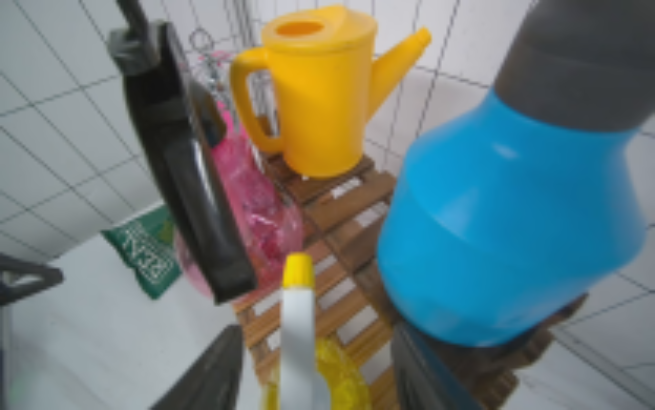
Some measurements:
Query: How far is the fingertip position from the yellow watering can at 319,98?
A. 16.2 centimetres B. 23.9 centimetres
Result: A
